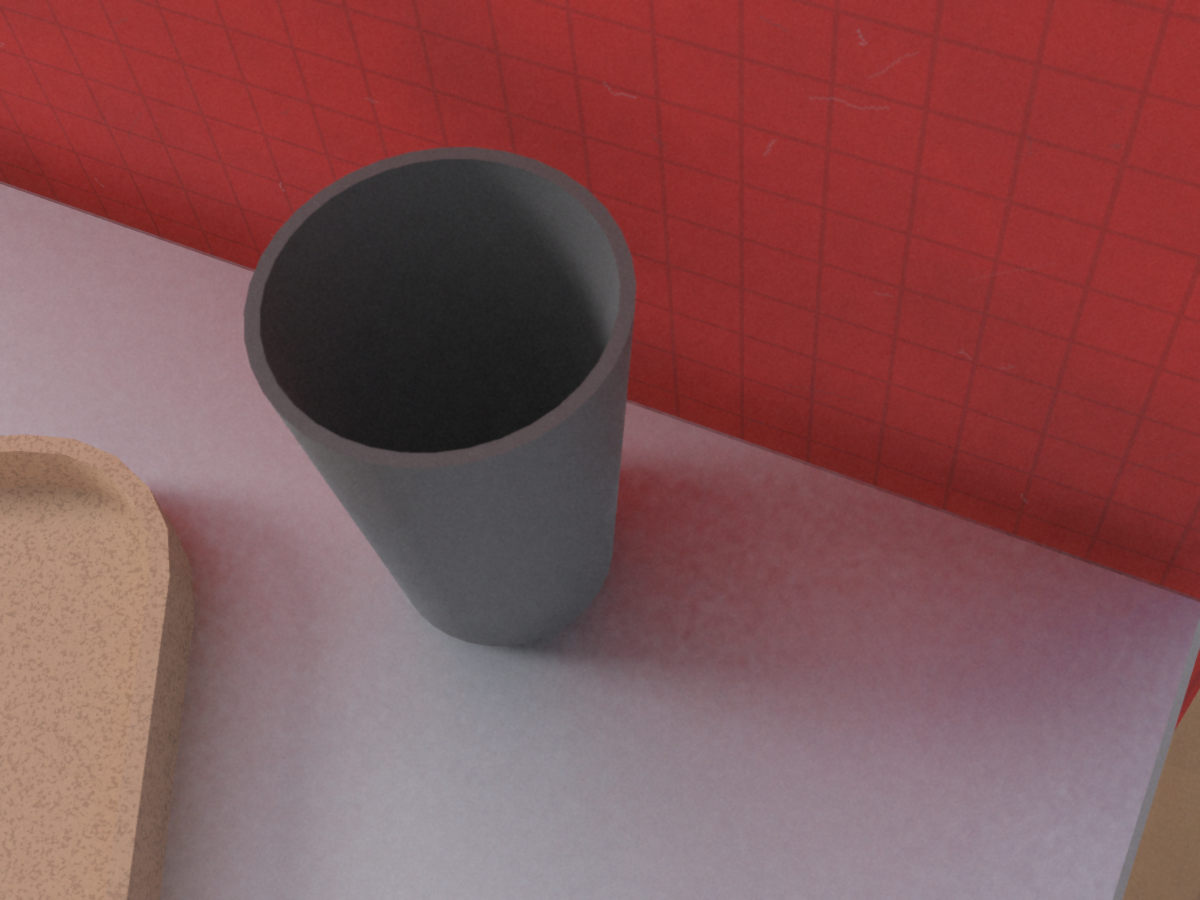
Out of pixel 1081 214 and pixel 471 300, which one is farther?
pixel 471 300

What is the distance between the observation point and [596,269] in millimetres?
321

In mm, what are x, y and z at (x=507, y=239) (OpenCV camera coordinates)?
(-19, -43, 337)

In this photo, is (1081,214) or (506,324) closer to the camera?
(1081,214)

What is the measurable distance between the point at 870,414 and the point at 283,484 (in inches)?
5.61

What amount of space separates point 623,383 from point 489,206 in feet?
0.16

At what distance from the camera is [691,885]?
13.53 inches

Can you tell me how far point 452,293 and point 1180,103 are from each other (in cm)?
15.0

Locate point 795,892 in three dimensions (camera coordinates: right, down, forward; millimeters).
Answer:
(40, 91, 341)

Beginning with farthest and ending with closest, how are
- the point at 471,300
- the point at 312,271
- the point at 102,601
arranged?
1. the point at 102,601
2. the point at 471,300
3. the point at 312,271

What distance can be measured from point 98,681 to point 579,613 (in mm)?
110

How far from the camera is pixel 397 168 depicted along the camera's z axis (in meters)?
0.32

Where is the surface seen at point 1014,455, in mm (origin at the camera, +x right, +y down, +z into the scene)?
(96, 1, 384)

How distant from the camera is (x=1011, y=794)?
349 mm

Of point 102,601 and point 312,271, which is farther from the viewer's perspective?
point 102,601

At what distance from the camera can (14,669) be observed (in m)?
0.38

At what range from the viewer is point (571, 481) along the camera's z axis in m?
0.31

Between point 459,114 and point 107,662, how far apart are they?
0.483 ft

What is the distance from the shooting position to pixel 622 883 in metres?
0.34

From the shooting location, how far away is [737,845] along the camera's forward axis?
34.7 cm

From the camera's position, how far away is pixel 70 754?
366mm

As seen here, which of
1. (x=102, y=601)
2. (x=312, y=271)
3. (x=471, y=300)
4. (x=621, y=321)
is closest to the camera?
(x=621, y=321)

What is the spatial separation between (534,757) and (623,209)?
12.3cm
